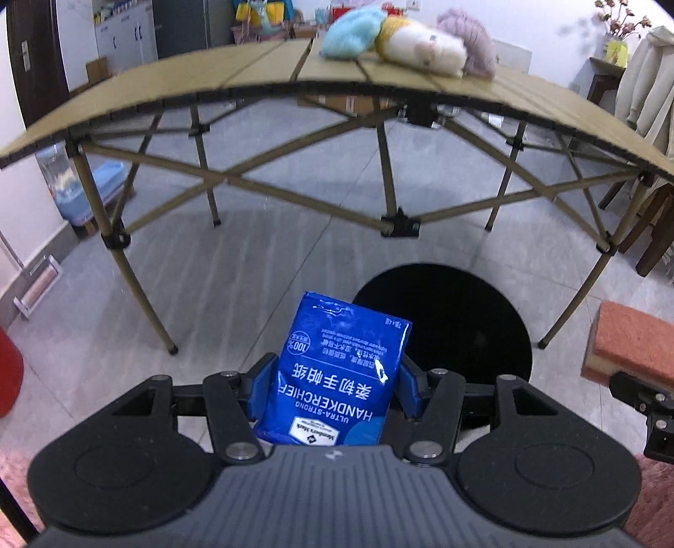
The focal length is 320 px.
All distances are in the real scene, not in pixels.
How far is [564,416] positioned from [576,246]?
115.6 cm

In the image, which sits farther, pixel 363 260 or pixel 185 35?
pixel 185 35

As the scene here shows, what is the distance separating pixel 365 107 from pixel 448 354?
150.8 cm

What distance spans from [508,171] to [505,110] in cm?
64.5

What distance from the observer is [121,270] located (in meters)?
0.40

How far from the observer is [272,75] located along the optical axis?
220 mm

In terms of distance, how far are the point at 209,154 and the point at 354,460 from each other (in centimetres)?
141.0

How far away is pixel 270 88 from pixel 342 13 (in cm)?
175.0

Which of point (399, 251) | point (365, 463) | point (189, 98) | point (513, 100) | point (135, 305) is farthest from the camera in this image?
point (399, 251)

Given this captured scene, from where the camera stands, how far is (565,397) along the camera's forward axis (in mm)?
524

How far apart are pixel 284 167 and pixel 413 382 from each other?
112.6cm

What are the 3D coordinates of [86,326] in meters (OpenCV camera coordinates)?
(-0.627, 0.114, 0.608)

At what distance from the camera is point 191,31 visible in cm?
145.0

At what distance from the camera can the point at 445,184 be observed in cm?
107.5

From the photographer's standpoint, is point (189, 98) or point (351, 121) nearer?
point (189, 98)

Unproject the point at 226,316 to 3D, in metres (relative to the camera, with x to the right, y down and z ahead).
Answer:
(-0.237, 0.076, 0.657)

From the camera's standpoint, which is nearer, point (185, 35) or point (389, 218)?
point (389, 218)

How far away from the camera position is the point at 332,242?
32.56 inches

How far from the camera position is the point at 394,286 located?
398mm

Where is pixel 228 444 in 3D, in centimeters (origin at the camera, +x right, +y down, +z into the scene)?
(-2.4, 3.7, 6.1)

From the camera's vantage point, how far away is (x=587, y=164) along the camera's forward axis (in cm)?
147.3

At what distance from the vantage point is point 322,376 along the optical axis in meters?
0.13

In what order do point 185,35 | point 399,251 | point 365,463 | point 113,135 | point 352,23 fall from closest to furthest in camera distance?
point 365,463 < point 352,23 < point 113,135 < point 399,251 < point 185,35
